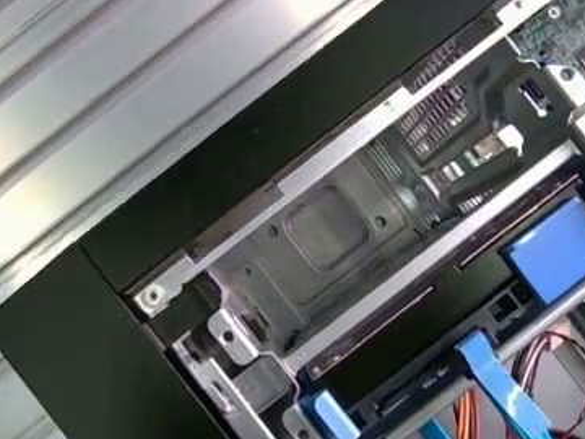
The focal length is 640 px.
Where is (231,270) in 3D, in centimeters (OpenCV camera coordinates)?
(-3.2, 2.7, 33.8)

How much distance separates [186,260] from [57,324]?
0.039 m

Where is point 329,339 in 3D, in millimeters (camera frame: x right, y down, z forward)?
(11, 35, 188)

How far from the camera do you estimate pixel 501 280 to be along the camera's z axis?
7.58 inches

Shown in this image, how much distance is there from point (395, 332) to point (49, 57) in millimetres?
262

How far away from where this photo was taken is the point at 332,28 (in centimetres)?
36.1

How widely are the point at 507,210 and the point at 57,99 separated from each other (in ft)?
0.841

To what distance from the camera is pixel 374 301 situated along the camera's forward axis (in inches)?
7.47

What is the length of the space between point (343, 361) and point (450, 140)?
12.9 centimetres

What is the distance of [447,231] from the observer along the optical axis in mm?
195

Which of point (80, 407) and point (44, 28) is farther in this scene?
point (44, 28)

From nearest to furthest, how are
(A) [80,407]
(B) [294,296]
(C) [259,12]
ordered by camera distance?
(A) [80,407] < (B) [294,296] < (C) [259,12]

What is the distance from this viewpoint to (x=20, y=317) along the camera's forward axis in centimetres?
16.8

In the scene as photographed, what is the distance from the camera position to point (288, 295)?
33.8 cm

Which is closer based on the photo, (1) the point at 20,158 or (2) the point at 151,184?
(2) the point at 151,184

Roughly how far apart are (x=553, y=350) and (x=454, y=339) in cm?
17.6

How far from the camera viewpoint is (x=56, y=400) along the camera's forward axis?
16.6cm

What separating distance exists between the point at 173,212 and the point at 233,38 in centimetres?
21.1

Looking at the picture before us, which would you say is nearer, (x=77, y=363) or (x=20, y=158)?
(x=77, y=363)

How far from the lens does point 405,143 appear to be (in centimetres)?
33.4

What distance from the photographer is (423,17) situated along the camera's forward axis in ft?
0.591

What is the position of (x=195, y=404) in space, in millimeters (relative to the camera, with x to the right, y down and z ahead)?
(-26, 49, 167)

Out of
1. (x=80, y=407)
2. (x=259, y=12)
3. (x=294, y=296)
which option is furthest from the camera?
(x=259, y=12)
